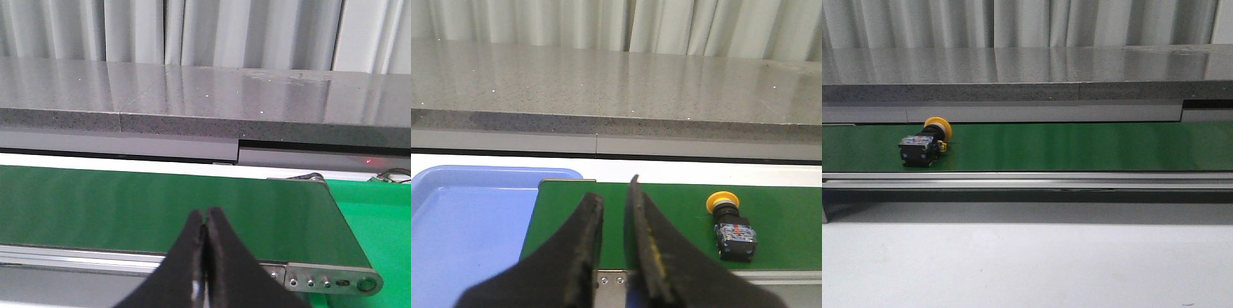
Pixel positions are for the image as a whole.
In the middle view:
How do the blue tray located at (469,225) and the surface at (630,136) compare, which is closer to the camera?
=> blue tray located at (469,225)
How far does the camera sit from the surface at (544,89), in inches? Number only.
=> 28
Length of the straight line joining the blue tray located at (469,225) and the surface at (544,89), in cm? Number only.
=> 36
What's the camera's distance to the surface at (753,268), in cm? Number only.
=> 32
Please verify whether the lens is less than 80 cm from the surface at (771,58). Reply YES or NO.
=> NO.
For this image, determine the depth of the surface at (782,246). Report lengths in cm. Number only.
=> 36
